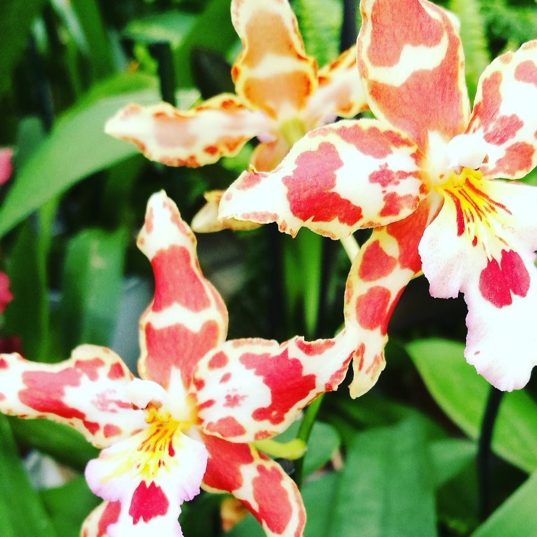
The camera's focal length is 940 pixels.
Query: Work out how much farther the black metal rod at 486,452 lies from the camera than the green stem at 306,435 does. (in inches) Leave out the unit.
Result: 3.9
Query: So which is further, the spot at pixel 88,299 or the spot at pixel 149,467?
Result: spot at pixel 88,299
Query: how far away is the spotted petal at 500,276 from the camera in this shot
(in inches) Leave out the unit.
Result: 8.2
Query: How much depth separates the spot at pixel 327,99 from the spot at pixel 213,33 in inches? Leave out the unit.
Result: 7.2
Query: How far is the spotted petal at 500,276 to the green stem at 306,435 in inches? Leave out the unit.
Result: 2.3
